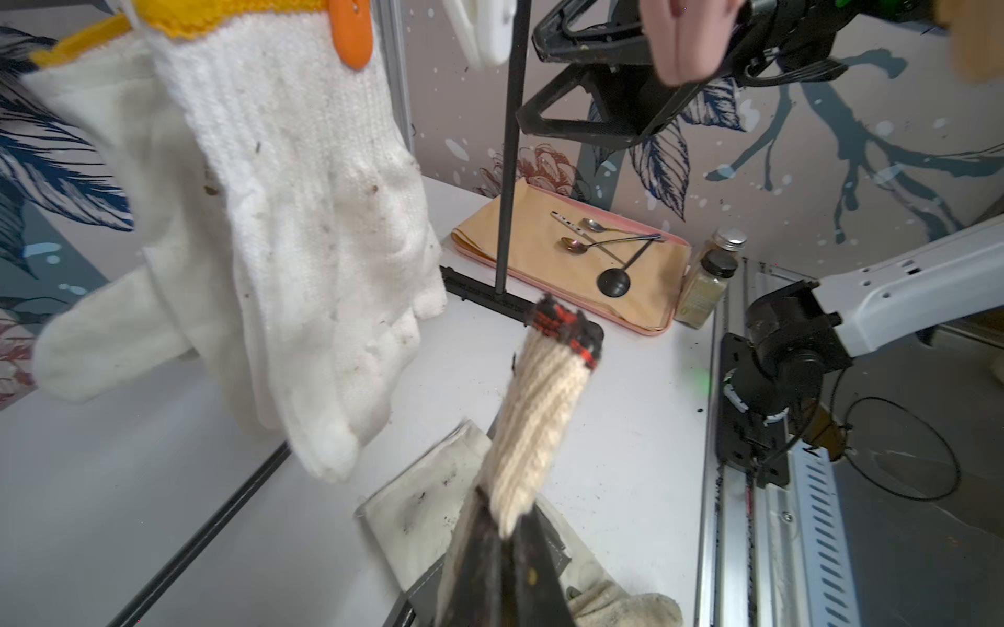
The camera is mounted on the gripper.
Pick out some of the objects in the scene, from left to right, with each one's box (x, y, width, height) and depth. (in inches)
- black metal rack: [109, 0, 425, 627]; 20.4 in
- pink tray: [453, 188, 238, 148]; 27.9 in
- black ladle: [597, 240, 57, 58]; 22.4 in
- glass spice jar: [674, 247, 64, 81]; 19.0 in
- glass spice jar: [694, 226, 53, 39]; 19.5 in

